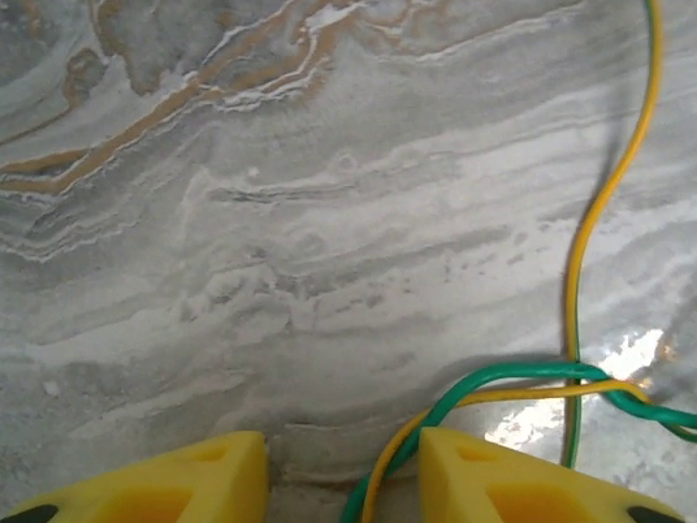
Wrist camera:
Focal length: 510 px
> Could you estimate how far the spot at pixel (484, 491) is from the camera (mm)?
Estimated at 69 mm.
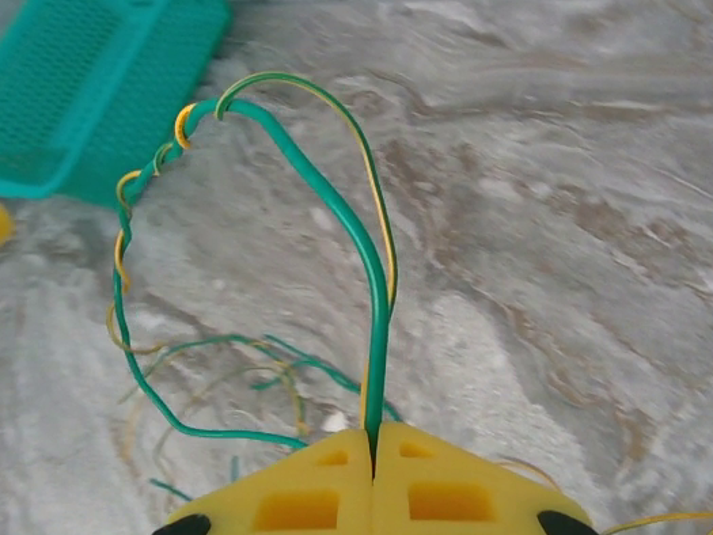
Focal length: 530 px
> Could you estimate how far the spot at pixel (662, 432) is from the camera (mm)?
Estimated at 312 mm.
